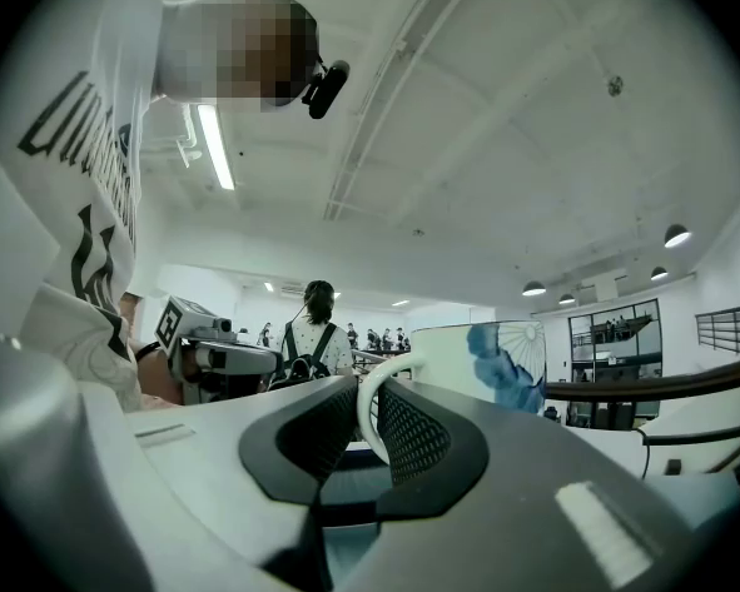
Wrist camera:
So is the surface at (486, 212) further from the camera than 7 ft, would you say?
yes
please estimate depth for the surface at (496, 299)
15 ft
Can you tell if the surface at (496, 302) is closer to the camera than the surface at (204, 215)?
no
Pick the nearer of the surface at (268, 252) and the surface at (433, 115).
the surface at (433, 115)
